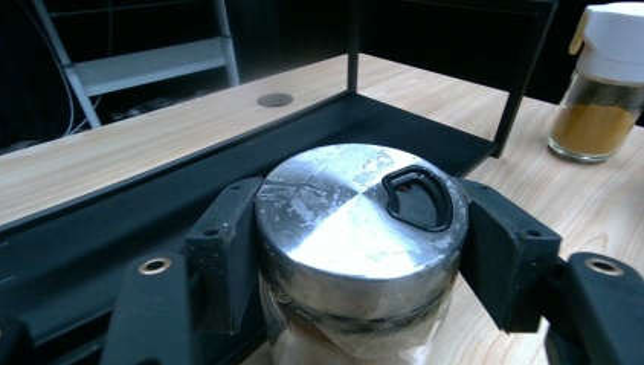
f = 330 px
* **closer: the metal-lidded jar near 357,228 or pixel 93,61:** the metal-lidded jar near 357,228
* **nearest to cam (pixel 74,316|pixel 26,64):** pixel 74,316
* **sensor-to-pixel 360,281 distance:** 0.066 m
* **pixel 363,63 depth from viewpoint:** 0.501 m
* **pixel 425,106 depth estimate:** 0.374 m
* **direct distance the metal-lidded jar near 357,228–pixel 425,106:** 0.330 m
* **pixel 278,283 depth value:** 0.077 m
